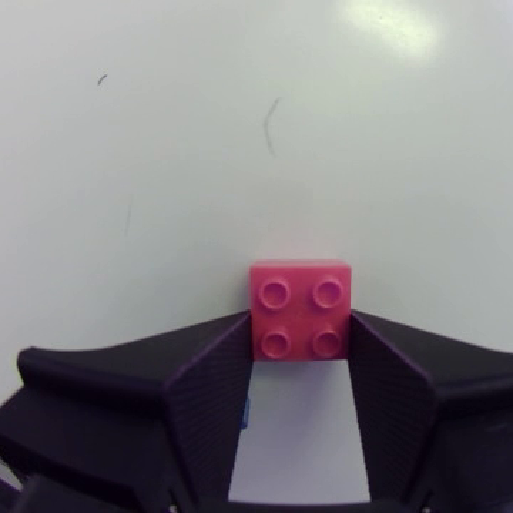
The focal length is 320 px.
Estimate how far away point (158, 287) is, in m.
0.117
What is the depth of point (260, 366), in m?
0.120
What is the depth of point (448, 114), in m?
0.119
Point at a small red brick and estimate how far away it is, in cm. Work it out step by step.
Position in the image: (302, 297)
Endpoints: (250, 311), (349, 311)
Size in the image = 349 - 250 = 99 px
Physical size ≈ 3.1 cm
Distance = focal length × physical size / size in the image = 320 × 3.1 / 99 = 10.0 cm
